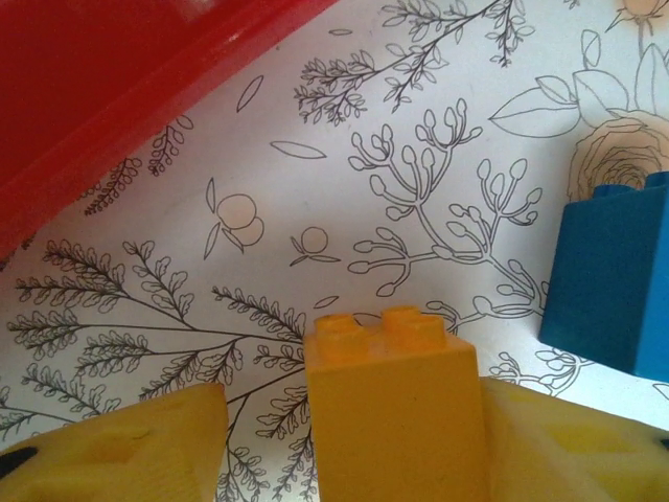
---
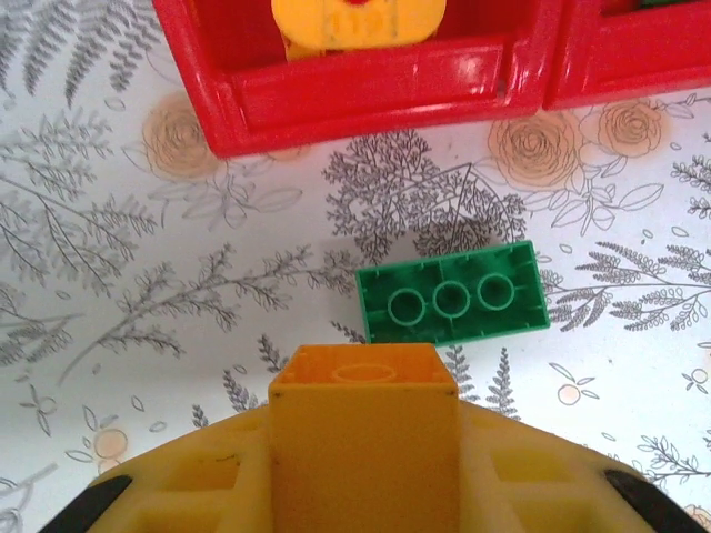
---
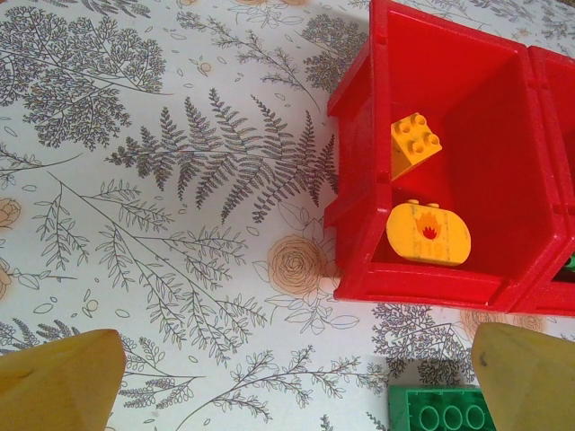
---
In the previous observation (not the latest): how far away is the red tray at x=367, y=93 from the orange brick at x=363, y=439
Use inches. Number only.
4.6
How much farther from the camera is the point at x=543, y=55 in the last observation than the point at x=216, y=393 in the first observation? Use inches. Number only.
5.9
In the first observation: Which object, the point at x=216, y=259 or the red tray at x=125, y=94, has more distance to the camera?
point at x=216, y=259
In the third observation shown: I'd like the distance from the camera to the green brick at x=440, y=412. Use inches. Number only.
8.1
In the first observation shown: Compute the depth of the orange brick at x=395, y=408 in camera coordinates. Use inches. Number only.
2.8
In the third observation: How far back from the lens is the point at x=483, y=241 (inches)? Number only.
9.6
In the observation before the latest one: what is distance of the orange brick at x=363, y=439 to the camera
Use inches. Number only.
2.7
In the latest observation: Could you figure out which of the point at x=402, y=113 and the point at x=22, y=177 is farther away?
point at x=402, y=113
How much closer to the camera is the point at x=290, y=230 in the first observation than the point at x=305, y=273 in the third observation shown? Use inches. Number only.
5.1
